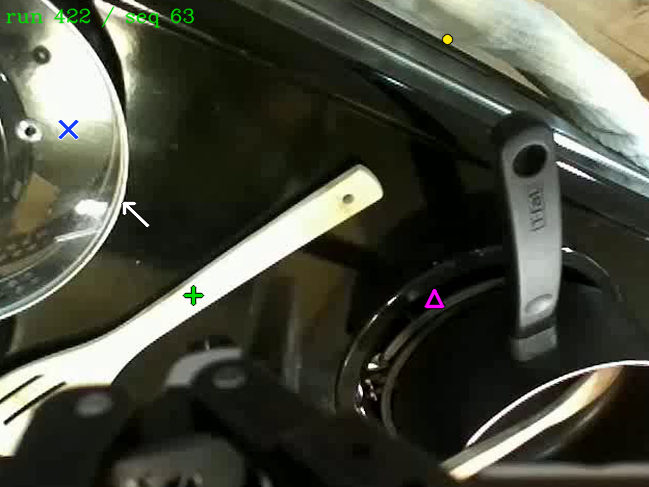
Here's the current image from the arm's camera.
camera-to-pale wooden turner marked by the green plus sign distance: 0.461 meters
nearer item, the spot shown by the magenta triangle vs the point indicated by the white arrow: The point indicated by the white arrow
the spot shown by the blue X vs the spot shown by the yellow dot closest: The spot shown by the blue X
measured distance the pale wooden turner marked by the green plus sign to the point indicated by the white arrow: 0.068 meters
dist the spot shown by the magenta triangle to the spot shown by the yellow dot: 0.180 meters
